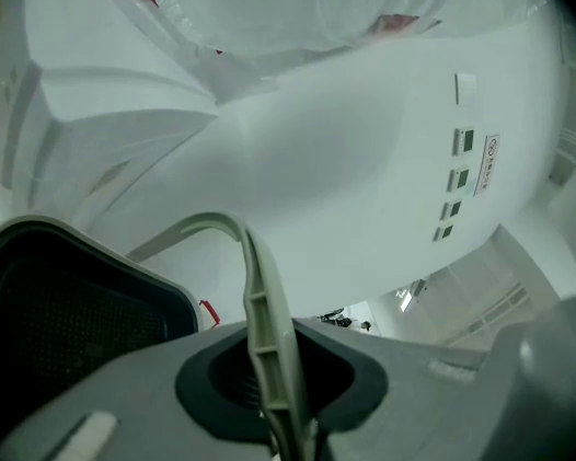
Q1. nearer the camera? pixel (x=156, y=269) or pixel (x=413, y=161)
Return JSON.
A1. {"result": "pixel (x=413, y=161)"}

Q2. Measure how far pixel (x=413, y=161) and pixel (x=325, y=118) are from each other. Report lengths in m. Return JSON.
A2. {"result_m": 0.257}

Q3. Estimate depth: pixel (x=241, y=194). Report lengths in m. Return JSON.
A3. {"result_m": 0.354}

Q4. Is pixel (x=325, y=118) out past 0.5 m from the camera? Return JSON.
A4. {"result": false}

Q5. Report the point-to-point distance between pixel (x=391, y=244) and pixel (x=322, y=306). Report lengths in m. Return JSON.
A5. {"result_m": 0.438}

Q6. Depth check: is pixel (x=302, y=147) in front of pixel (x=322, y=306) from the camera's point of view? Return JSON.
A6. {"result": true}

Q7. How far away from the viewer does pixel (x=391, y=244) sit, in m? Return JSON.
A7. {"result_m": 0.540}

